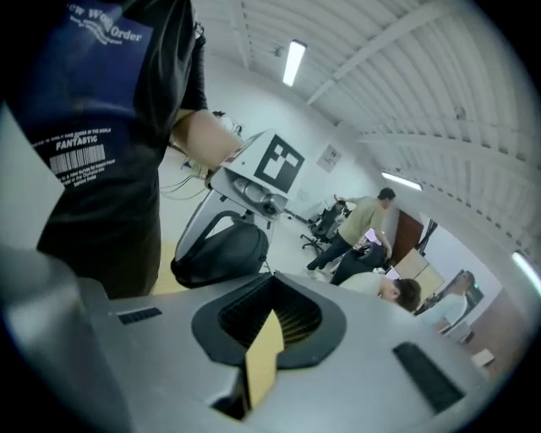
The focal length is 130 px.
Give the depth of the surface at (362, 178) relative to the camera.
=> 330 cm
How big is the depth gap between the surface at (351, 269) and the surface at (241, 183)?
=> 64 cm
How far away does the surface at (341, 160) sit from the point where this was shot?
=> 307 cm
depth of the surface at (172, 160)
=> 264 cm
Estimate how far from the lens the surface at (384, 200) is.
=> 126 cm
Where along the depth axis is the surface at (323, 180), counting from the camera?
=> 331 cm
